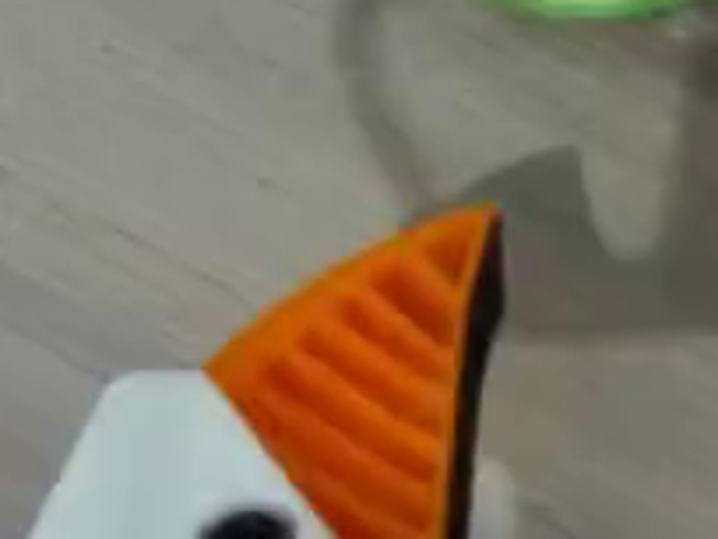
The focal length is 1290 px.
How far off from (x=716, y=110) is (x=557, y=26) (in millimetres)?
35

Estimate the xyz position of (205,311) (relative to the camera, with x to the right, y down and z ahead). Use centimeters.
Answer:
(-2.9, 0.8, 27.7)

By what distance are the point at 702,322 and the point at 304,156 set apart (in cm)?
8.6

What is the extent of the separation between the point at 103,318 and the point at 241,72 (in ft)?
0.193

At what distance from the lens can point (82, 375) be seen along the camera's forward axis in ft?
0.940

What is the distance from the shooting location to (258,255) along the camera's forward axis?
272mm

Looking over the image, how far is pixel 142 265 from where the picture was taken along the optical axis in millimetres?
277

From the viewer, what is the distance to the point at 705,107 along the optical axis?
0.244m

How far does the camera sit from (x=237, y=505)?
154 millimetres

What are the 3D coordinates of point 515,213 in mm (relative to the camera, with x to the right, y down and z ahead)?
(31, -11, 257)

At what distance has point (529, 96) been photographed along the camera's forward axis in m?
0.251

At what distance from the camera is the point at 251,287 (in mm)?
274

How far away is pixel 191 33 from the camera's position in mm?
263

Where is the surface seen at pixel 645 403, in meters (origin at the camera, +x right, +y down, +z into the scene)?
(0.058, 0.028, 0.261)

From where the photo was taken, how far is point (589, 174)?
0.827 feet
